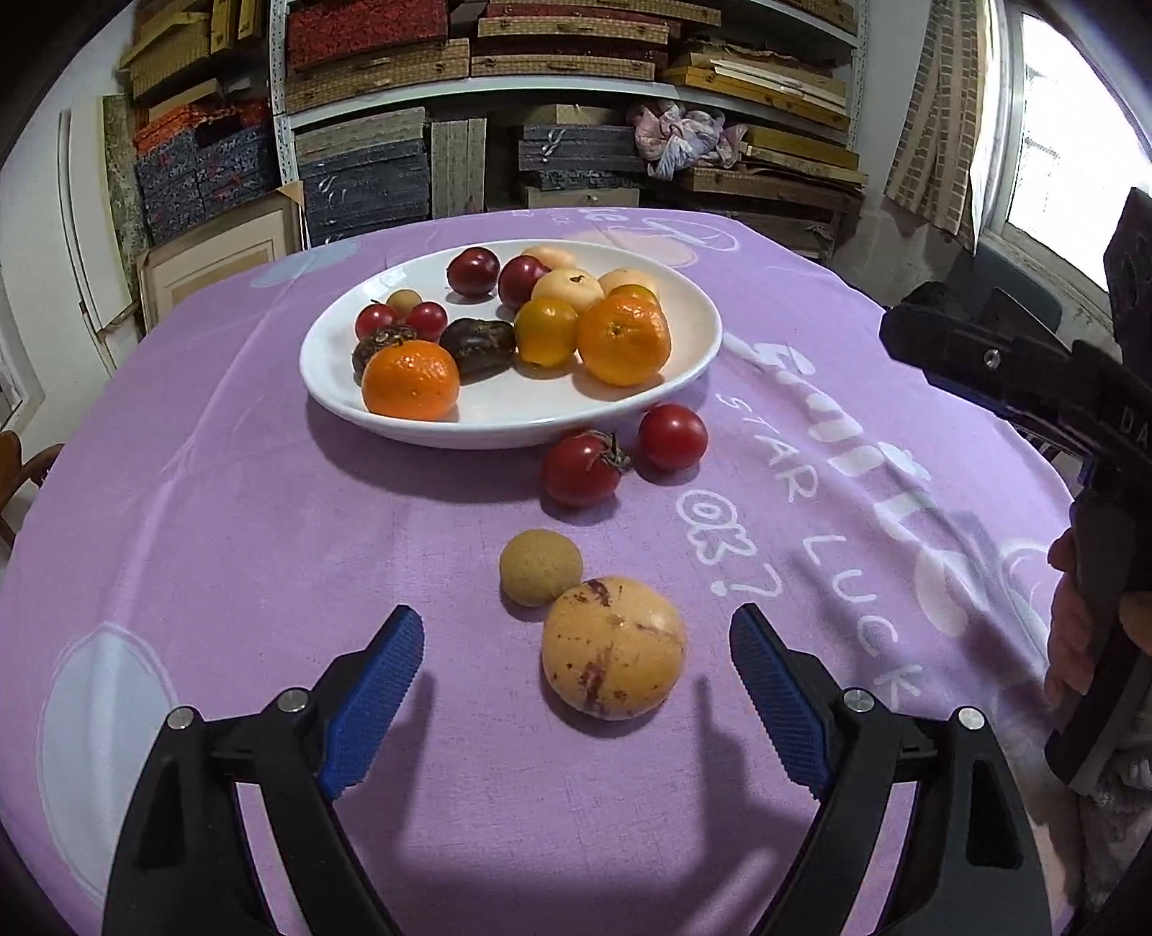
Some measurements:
closer one? the red tomato at [674, 437] / the white plate -> the red tomato
Could you work out the distance between the red tomato at [674, 437] and the white plate at [518, 407]? -> 3.2 inches
Tell me if the red tomato at [674, 437] is wider than 2 inches. -> no
